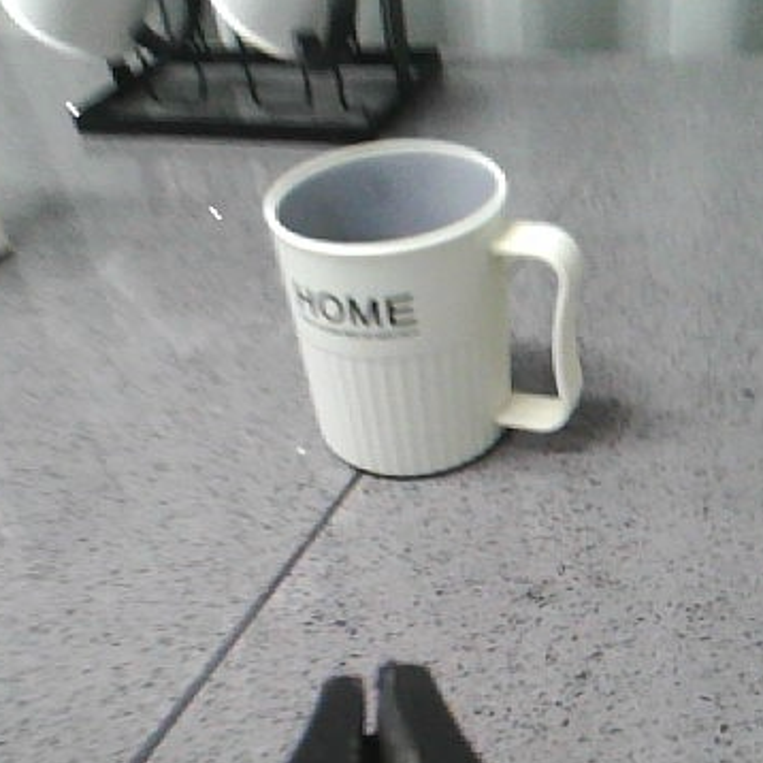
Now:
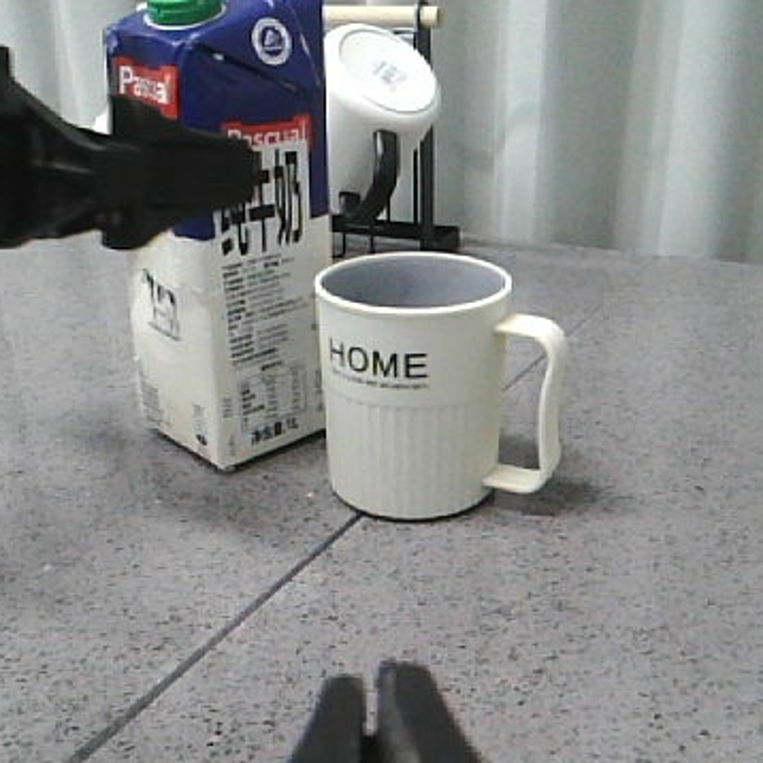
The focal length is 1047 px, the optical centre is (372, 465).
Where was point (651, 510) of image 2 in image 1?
[694, 431]
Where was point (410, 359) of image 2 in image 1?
[393, 304]
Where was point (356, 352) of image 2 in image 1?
[329, 301]
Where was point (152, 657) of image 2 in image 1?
[142, 698]
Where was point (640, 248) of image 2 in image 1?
[650, 45]
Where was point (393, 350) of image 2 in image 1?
[372, 296]
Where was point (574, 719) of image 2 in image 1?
[628, 741]
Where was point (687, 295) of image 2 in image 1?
[712, 113]
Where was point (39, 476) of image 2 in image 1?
out of view
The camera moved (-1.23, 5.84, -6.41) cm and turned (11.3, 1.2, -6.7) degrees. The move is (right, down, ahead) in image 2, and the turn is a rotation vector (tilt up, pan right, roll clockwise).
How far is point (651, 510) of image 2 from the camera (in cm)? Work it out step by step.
In image 1: (694, 431)
Lens distortion: small
Without the rotation = (694, 431) rotated by (-11.3, -1.2, 6.7) degrees = (665, 675)
Shift in y = 675 - 510 = 165 px
Pixels from centre = 675 - 465 = 210 px
Depth = (focal length * move down - pixels from centre * move ahead) / shift = (1047 * 5.84 - 210 * (-6.41)) / 165 = (6114.48 - (-1346.1)) / 165 = 7460.58 / 165 = 45.2 cm
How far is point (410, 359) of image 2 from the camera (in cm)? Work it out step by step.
In image 1: (393, 304)
Lens distortion: small
Without the rotation = (393, 304) rotated by (-11.3, -1.2, 6.7) degrees = (377, 514)
Shift in y = 514 - 359 = 155 px
Pixels from centre = 514 - 465 = 49 px
Depth = (focal length * move down - pixels from centre * move ahead) / shift = (1047 * 5.84 - 49 * (-6.41)) / 155 = (6114.48 - (-314.09)) / 155 = 6428.57 / 155 = 41.5 cm
